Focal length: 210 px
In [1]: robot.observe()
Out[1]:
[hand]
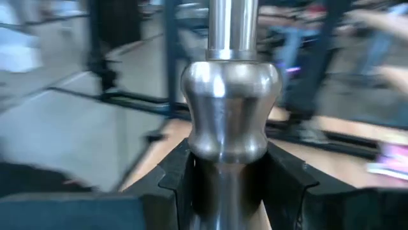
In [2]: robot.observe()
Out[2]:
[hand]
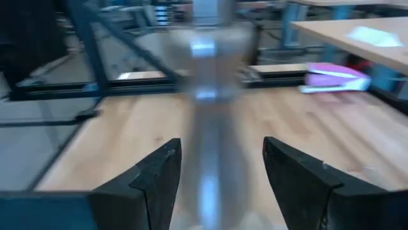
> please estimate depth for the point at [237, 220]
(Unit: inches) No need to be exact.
approximately 11 inches
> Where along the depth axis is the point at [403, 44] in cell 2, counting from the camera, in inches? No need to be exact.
approximately 26 inches
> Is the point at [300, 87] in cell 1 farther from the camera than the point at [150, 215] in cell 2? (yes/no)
yes
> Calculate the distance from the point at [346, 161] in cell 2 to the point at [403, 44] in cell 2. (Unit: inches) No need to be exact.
approximately 24 inches
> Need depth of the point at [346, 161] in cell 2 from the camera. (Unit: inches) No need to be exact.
approximately 14 inches
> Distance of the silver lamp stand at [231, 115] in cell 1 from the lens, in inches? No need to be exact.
approximately 3 inches
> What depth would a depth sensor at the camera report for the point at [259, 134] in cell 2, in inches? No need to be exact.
approximately 17 inches
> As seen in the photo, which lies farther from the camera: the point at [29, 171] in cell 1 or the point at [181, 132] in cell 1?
the point at [181, 132] in cell 1
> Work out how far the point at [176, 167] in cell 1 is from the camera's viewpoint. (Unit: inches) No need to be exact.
approximately 3 inches
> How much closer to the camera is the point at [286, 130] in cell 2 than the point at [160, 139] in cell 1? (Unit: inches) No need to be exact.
7 inches
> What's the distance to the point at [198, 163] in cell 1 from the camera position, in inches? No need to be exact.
approximately 3 inches
